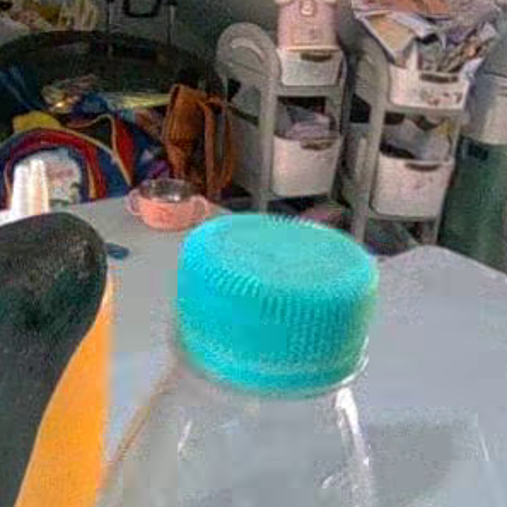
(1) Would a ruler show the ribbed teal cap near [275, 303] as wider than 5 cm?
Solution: no
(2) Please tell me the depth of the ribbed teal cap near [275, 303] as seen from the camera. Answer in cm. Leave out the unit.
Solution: 8.7
